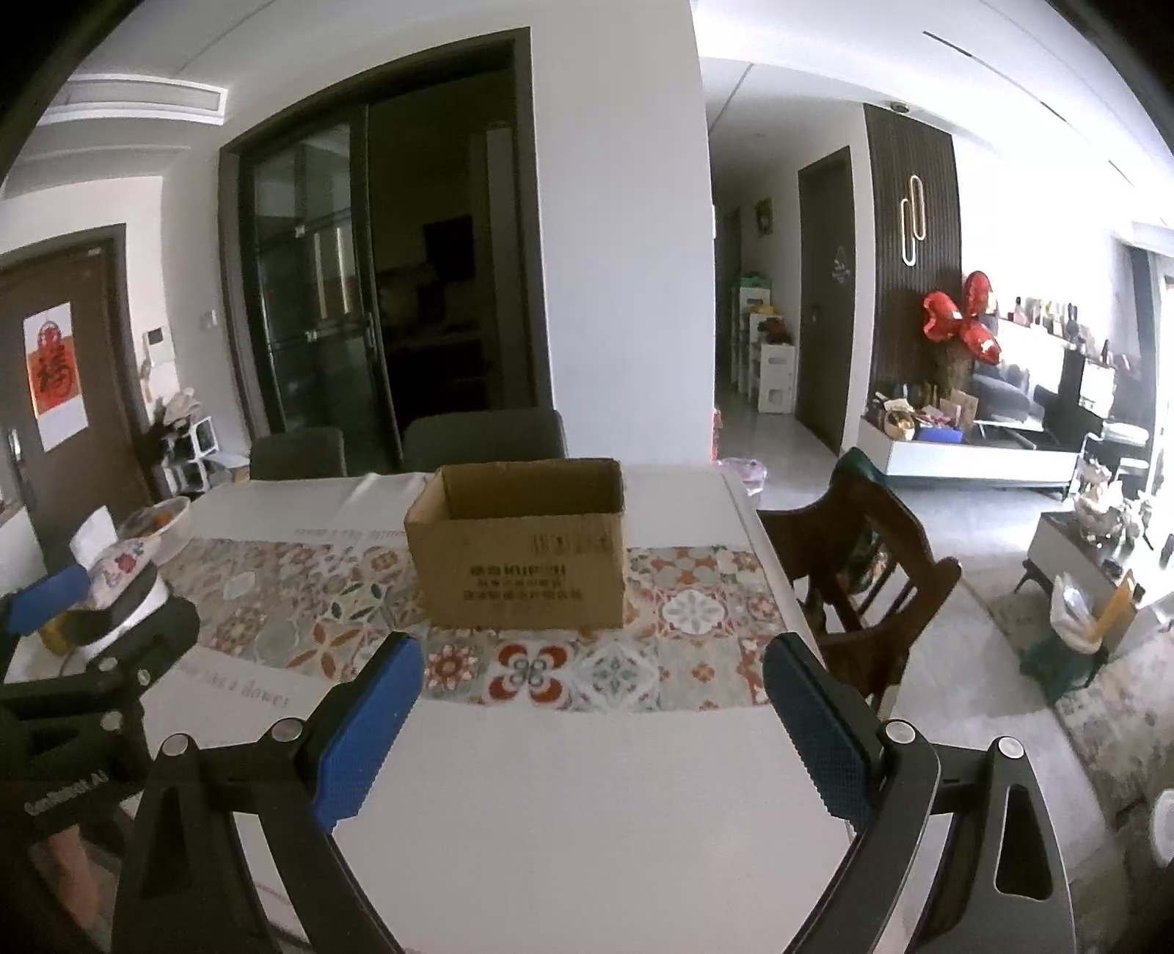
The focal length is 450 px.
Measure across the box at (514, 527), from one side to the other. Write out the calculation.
Physical size ~ 20.4 cm
Edges: (512, 463), (519, 628)
Apparent size = sqrt((519 - 512)**2 + (628 - 463)**2) = 165 px
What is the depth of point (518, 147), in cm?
118.9
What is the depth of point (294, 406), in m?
1.808
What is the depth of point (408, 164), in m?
1.339
